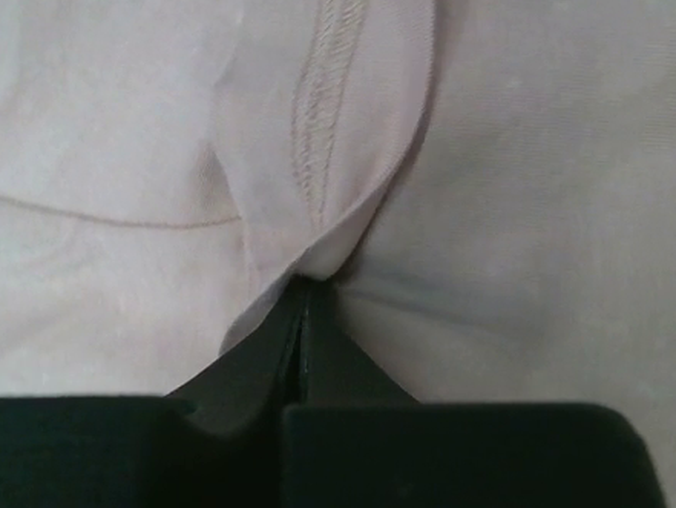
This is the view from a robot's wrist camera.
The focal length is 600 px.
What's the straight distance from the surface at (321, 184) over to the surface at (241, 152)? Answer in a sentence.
The surface at (241, 152) lies at a distance from the surface at (321, 184) of about 0.9 inches.
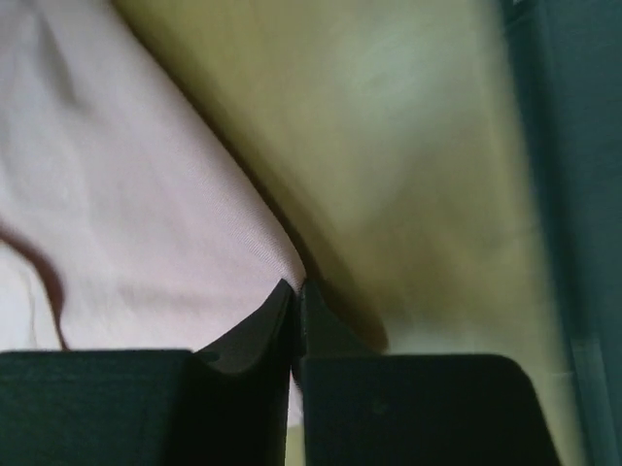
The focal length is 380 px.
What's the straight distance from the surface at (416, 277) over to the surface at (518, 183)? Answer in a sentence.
The surface at (518, 183) lies at a distance from the surface at (416, 277) of about 1.9 inches.
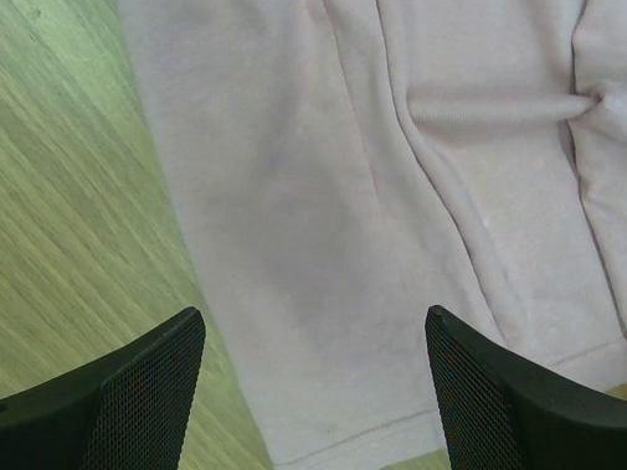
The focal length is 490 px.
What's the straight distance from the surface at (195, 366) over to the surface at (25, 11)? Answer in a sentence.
The surface at (25, 11) lies at a distance from the surface at (195, 366) of about 5.6 inches.
